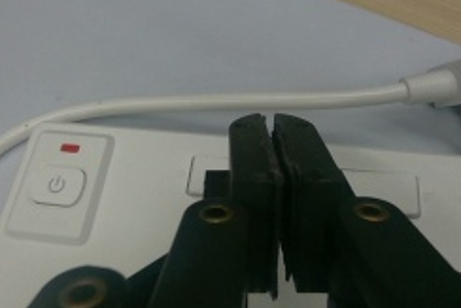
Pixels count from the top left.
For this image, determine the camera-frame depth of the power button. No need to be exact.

Around 0.14 m.

